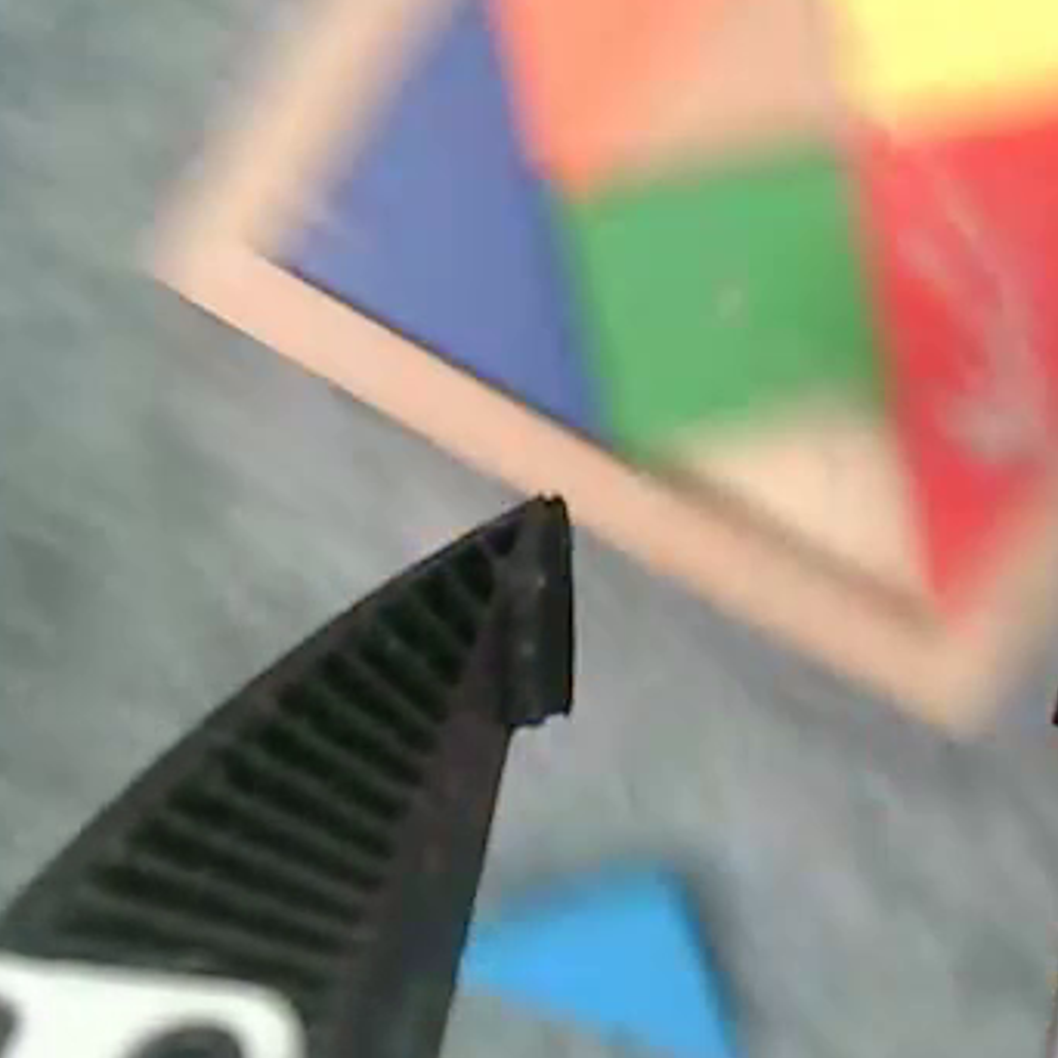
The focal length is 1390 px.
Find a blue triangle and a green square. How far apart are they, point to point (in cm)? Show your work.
Blue triangle: pixel (604, 954), depth ≈ 19.2 cm
Green square: pixel (722, 279), depth ≈ 17.2 cm
Offset in the image plane ≈ 9.3 cm
Depth offset = 19.2 − 17.2 = 2.0 cm
Straight-line distance = √(offset in the image plane² + depth offset²) = √(9.3² + 2.0²) = 9.5 cm
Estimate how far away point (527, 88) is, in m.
0.168
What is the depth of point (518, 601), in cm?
11.5
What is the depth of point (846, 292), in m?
0.172
